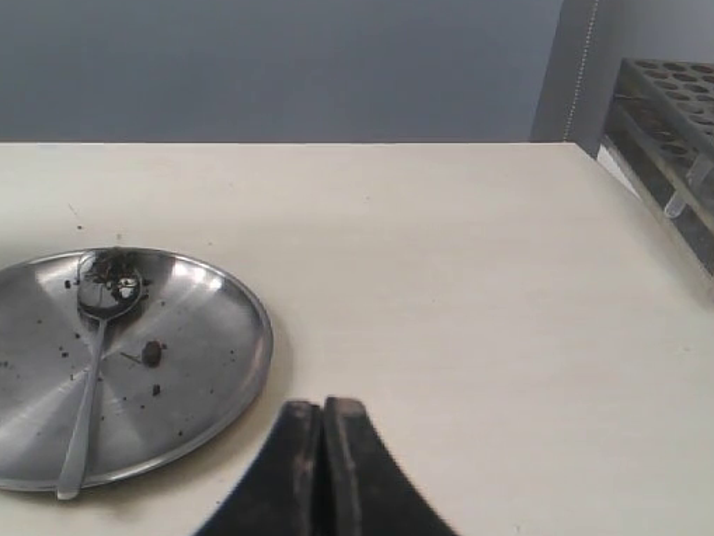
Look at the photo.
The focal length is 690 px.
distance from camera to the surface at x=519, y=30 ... 89.0 cm
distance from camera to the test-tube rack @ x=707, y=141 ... 51.4 cm
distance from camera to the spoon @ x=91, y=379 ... 37.9 cm
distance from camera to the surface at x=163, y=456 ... 32.9 cm
